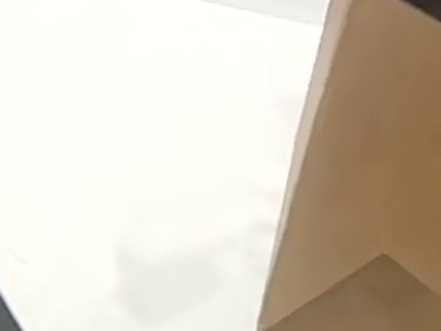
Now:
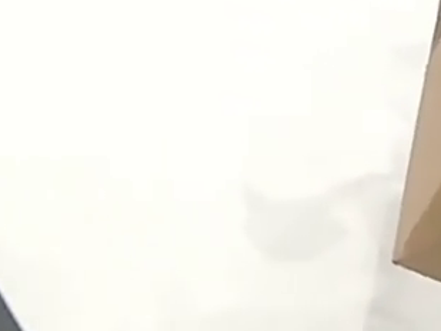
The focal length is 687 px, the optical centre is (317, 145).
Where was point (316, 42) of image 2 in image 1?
[207, 110]
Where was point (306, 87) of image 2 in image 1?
[197, 161]
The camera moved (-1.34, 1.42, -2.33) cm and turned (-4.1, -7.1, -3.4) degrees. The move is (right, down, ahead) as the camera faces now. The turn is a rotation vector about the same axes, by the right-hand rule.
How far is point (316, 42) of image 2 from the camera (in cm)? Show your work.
Match in image 1: (207, 110)
Lens distortion: small
Corrected for the turn = (207, 110) rotated by (4.1, 7.1, 3.4) degrees = (296, 57)
Disparity in x = 296 - 316 = -20 px
Pixels from centre = 296 - 317 = -21 px
Depth = (focal length × move right - pixels from centre × move ahead) / disparity = (687 × (-1.34) - (-21) × (-2.33)) / (-20) = (-920.58 - 48.93) / (-20) = -969.51 / (-20) = 48.5 cm
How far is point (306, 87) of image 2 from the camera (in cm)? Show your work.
Match in image 1: (197, 161)
Lens distortion: small
Corrected for the turn = (197, 161) rotated by (4.1, 7.1, 3.4) degrees = (284, 107)
Disparity in x = 284 - 306 = -22 px
Pixels from centre = 284 - 317 = -33 px
Depth = (focal length × move right - pixels from centre × move ahead) / disparity = (687 × (-1.34) - (-33) × (-2.33)) / (-22) = (-920.58 - 76.89) / (-22) = -997.47 / (-22) = 45.3 cm
